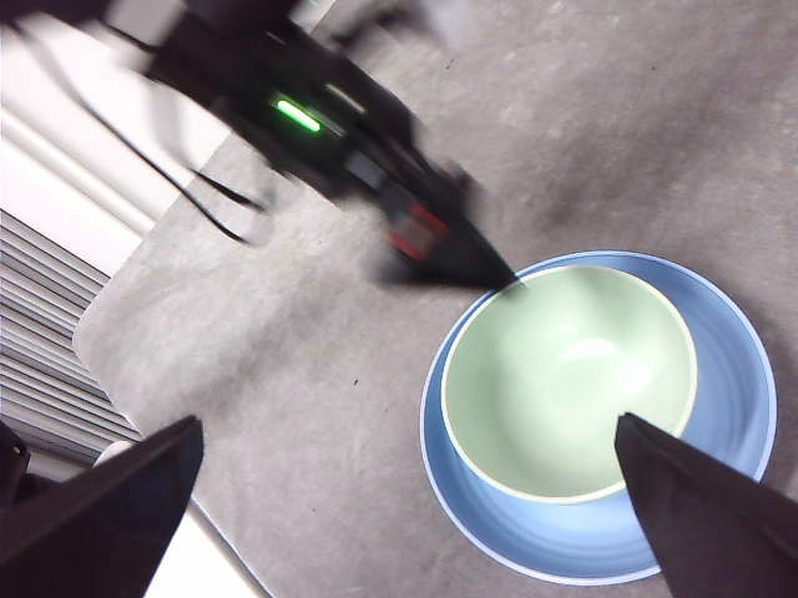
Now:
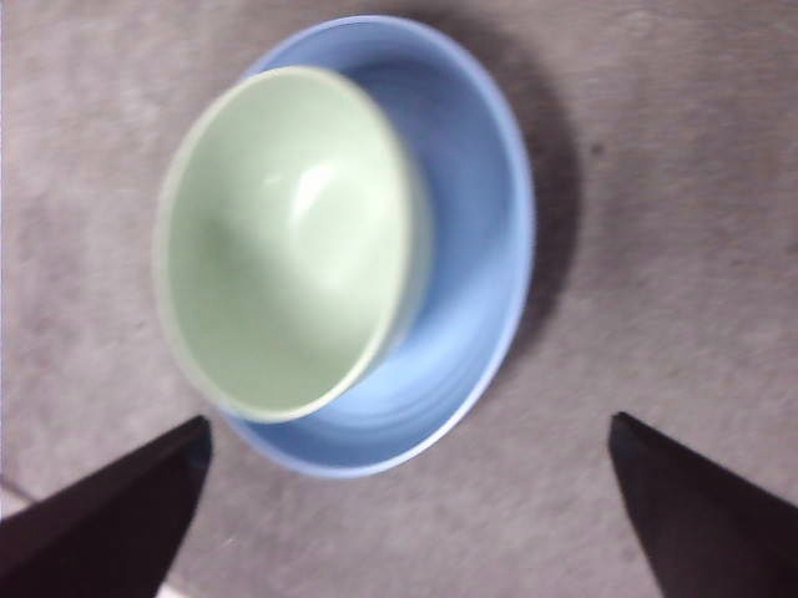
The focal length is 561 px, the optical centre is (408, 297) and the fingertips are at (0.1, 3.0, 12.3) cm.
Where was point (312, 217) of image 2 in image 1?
[568, 373]
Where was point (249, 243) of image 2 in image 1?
[510, 368]
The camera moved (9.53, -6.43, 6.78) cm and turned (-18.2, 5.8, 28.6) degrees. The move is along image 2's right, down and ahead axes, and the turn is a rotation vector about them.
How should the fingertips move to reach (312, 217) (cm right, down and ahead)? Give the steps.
Same point in image 1: (568, 373)
Lens distortion: small
Without the rotation = (568, 373) rotated by (18.2, -5.8, -28.6) degrees = (486, 128)
Parallax in x = 486 − 312 = 174 px
Pixels from centre = 486 − 408 = 78 px
Depth = (focal length × move right − pixels from centre × move ahead) ÷ parallax = (561 × 9.53 − 78 × 6.78) ÷ 174 = (5346.33 − 528.84) ÷ 174 = 4817.49 ÷ 174 = 27.7 cm
Right of the camera = (x − centre x) × depth ÷ focal length = (312 − 408) × 27.7 ÷ 561 = -4.7 cm
Down from the camera = (y − centre y) × depth ÷ focal length = (217 − 297) × 27.7 ÷ 561 = -4.0 cm
From the fingertips = (right, down, depth) − fingertips = (-4.7, -4.0, 27.7) − (0.1, 3.0, 12.3) = (-4.8, -7.0, 15.4) cm
Would the fingertips close on that exact spot? no
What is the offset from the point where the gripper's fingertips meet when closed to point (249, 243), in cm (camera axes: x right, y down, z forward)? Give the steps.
Same point in image 1: (510, 368)
Lens distortion: small
Without the rotation = (510, 368) rotated by (18.2, -5.8, -28.6) degrees = (433, 151)
Parallax in x = 433 − 249 = 184 px
Pixels from centre = 433 − 408 = 25 px
Depth = (focal length × move right − pixels from centre × move ahead) ÷ parallax = (561 × 9.53 − 25 × 6.78) ÷ 184 = (5346.33 − 169.5) ÷ 184 = 5176.83 ÷ 184 = 28.1 cm
Right of the camera = (x − centre x) × depth ÷ focal length = (249 − 408) × 28.1 ÷ 561 = -8.0 cm
Down from the camera = (y − centre y) × depth ÷ focal length = (243 − 297) × 28.1 ÷ 561 = -2.7 cm
From the fingertips = (right, down, depth) − fingertips = (-8.0, -2.7, 28.1) − (0.1, 3.0, 12.3) = (-8.1, -5.7, 15.8) cm
Would the fingertips close on that exact spot? no
